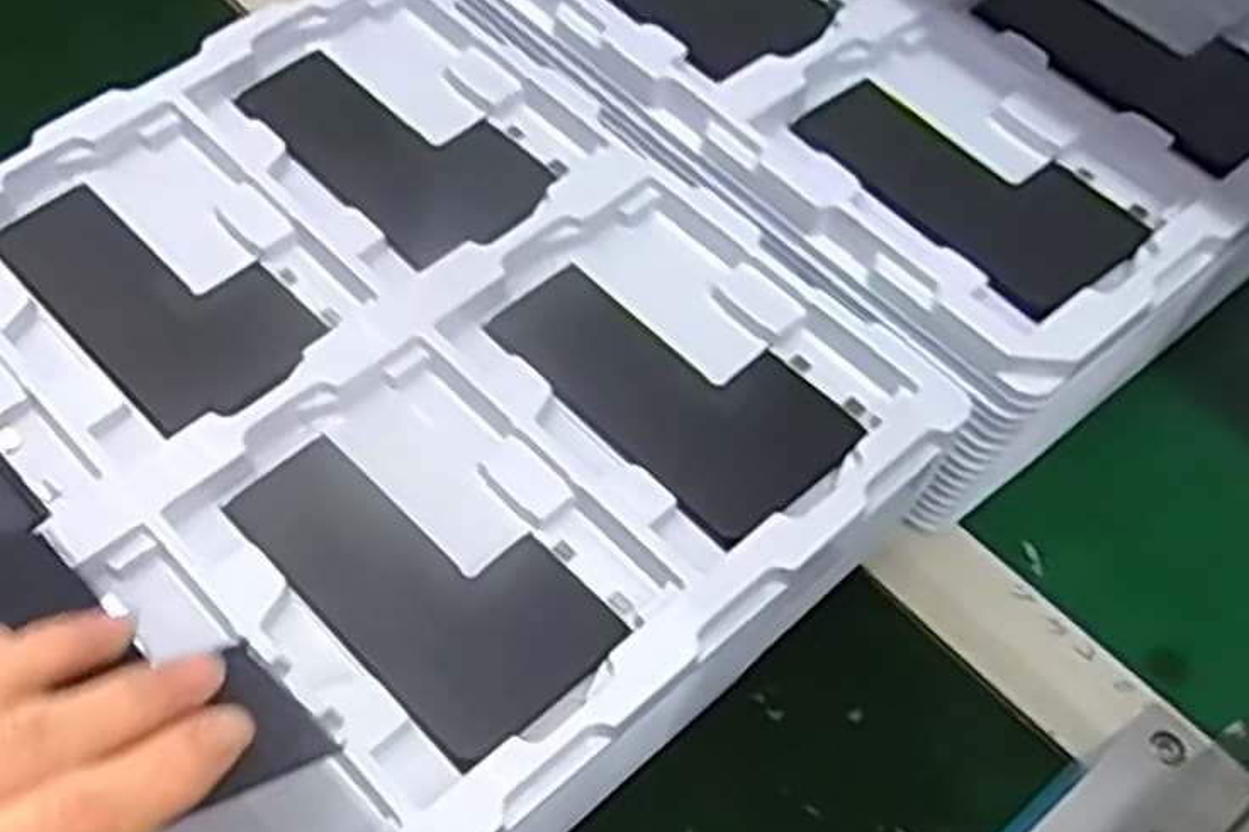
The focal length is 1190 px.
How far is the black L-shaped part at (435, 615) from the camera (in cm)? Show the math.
Opposite edges: (308, 447), (551, 708)
Actual size ≈ 10.0 cm
Size in pixels = √((551 − 308)² + (708 − 447)²) = 357 px
Depth = focal length × actual size / size in pixels = 1190 × 10.0 / 357 = 33.3 cm
